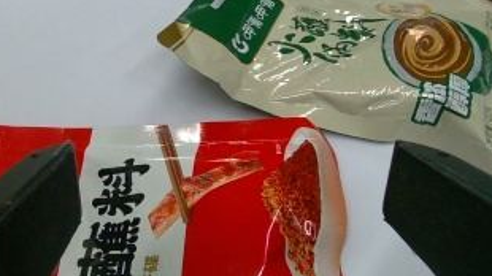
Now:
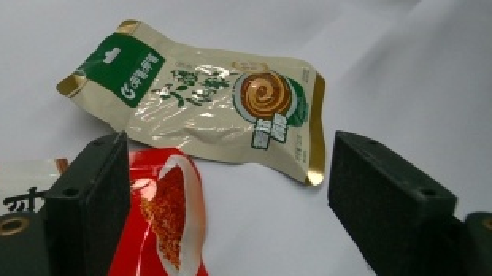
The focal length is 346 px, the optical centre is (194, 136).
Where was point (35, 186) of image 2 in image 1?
[133, 157]
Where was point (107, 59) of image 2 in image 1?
[214, 3]
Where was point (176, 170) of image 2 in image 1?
[308, 148]
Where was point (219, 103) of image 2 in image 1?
[362, 60]
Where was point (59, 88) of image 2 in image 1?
[160, 38]
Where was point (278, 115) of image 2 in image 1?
[455, 76]
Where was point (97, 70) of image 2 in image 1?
[203, 17]
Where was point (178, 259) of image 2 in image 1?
[313, 272]
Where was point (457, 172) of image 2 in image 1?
out of view
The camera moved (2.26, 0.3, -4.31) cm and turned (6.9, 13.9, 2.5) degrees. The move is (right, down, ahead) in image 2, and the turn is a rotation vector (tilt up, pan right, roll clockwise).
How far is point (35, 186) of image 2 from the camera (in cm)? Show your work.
Same point in image 1: (133, 157)
Lens distortion: small
Corrected for the turn = (133, 157) rotated by (-6.9, -13.9, -2.5) degrees = (41, 208)
Disparity in y = 208 - 186 = 22 px
Pixels from centre = 208 - 136 = 72 px
Depth = (focal length · move down - pixels from centre · move ahead) / disparity = (346 · 0.3 - 72 · (-4.31)) / 22 = (103.8 - (-310.32)) / 22 = 414.12 / 22 = 18.8 cm
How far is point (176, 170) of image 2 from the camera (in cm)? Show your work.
Same point in image 1: (308, 148)
Lens distortion: small
Corrected for the turn = (308, 148) rotated by (-6.9, -13.9, -2.5) degrees = (222, 186)
Disparity in x = 222 - 176 = 46 px
Pixels from centre = 222 - 194 = 28 px
Depth = (focal length · move right - pixels from centre · move ahead) / disparity = (346 · 2.26 - 28 · (-4.31)) / 46 = (781.96 - (-120.68)) / 46 = 902.64 / 46 = 19.6 cm
